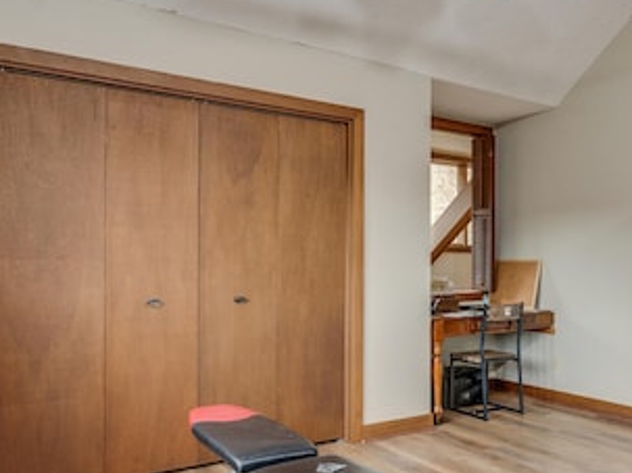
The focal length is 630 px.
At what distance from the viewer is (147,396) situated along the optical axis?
3.72 meters

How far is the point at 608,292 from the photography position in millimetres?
4579

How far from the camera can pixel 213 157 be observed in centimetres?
394

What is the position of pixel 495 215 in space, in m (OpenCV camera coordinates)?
(1.72, -0.20, 5.78)

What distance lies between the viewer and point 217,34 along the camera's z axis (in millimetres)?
3911

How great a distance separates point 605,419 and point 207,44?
378 cm

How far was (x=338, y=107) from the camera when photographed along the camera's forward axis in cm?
424

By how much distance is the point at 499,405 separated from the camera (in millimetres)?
4969

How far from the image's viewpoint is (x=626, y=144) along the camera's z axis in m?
4.49

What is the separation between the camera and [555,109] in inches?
203

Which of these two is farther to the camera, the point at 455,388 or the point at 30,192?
the point at 455,388

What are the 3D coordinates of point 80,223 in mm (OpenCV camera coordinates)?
(-1176, -49, 3617)

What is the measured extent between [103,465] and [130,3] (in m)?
2.48

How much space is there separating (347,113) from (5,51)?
1.85 metres

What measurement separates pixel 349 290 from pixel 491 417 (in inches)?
62.4

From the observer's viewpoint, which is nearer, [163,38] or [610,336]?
[163,38]

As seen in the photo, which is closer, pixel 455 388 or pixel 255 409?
pixel 255 409

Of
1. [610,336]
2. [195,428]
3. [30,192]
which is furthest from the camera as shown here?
[610,336]

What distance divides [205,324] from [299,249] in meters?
0.74

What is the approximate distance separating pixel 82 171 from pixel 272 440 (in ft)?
6.09

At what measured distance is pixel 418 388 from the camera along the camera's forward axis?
4.41 meters

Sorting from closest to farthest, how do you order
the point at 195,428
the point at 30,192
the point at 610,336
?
the point at 195,428 → the point at 30,192 → the point at 610,336

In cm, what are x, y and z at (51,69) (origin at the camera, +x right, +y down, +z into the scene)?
(-126, -81, 355)
